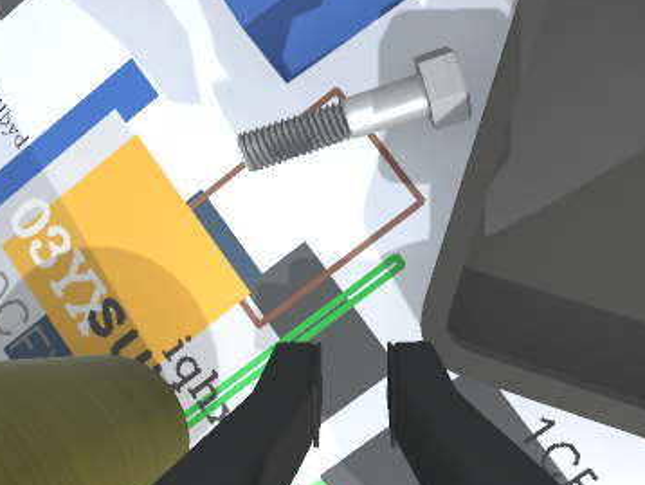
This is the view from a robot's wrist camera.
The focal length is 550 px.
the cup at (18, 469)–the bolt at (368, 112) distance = 11.2 cm.
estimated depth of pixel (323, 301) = 16.4 cm.
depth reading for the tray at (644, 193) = 14.5 cm.
